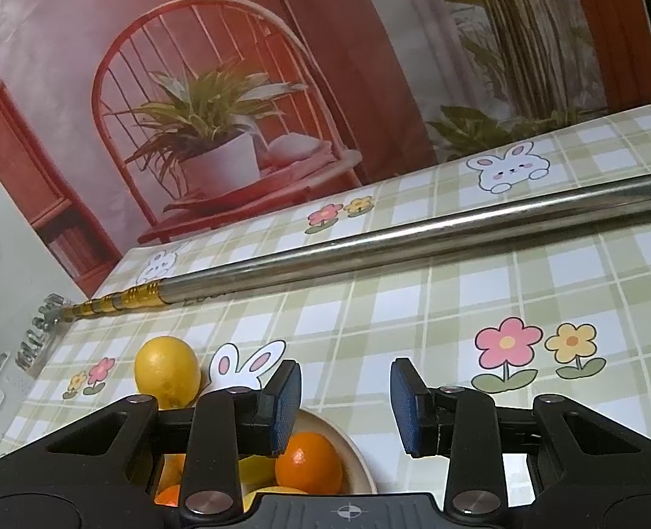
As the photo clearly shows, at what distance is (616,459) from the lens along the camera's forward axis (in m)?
0.059

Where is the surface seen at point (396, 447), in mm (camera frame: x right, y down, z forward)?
(40, 106, 247)

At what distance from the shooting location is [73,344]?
56.1 cm

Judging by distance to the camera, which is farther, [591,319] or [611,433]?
[591,319]

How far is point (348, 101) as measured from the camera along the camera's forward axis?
0.671 metres

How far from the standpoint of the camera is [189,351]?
0.346 m

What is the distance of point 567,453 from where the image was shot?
0.064 m

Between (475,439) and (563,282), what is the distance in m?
0.245

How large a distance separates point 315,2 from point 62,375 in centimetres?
61.6

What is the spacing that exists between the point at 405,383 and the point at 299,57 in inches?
24.76

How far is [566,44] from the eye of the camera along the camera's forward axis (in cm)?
54.1

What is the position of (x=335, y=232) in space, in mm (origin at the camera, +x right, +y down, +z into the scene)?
(10, -33, 473)

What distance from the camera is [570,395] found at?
21.5 cm

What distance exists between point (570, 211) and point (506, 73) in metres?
0.399

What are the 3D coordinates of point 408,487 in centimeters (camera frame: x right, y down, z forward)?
(4.4, 12.1, 22.2)

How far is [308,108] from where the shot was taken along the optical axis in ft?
2.254

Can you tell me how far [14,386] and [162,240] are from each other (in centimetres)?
72.9

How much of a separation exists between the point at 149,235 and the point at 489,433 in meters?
0.909

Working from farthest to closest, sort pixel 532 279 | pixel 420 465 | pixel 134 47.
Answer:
pixel 134 47 > pixel 532 279 > pixel 420 465

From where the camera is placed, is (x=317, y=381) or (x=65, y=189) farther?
(x=65, y=189)

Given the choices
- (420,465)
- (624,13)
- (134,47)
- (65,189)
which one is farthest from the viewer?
(65,189)

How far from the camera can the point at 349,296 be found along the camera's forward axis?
37.8 cm

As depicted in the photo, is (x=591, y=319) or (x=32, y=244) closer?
(x=591, y=319)
